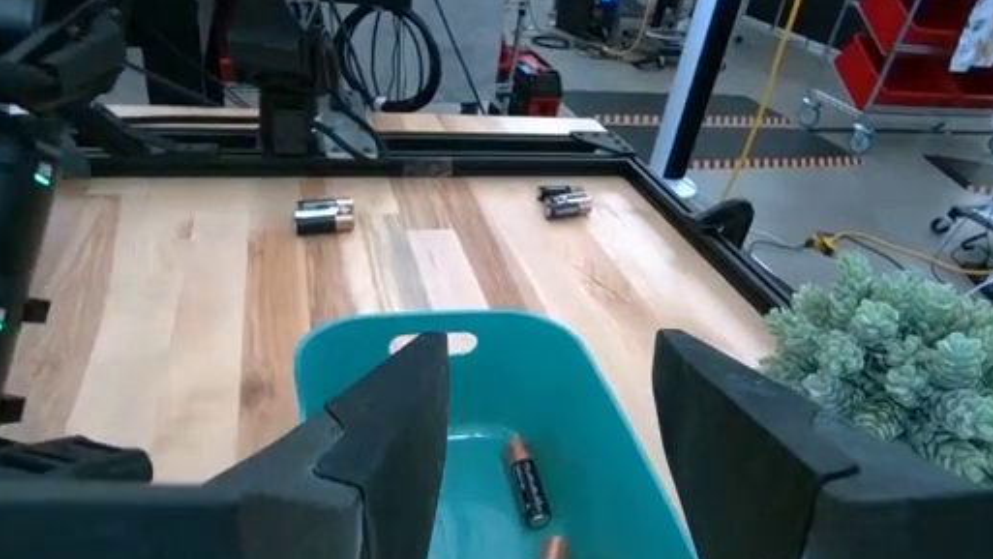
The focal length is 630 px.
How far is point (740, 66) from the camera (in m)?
4.338
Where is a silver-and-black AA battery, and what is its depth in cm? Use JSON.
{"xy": [316, 221], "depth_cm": 52.6}
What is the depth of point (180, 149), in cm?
57.8
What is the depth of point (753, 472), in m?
0.071
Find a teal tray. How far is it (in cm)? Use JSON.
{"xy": [531, 391], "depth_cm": 34.9}
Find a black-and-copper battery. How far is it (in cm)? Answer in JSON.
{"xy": [570, 204], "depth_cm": 61.1}
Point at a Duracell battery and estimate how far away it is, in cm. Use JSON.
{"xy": [527, 482], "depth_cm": 32.9}
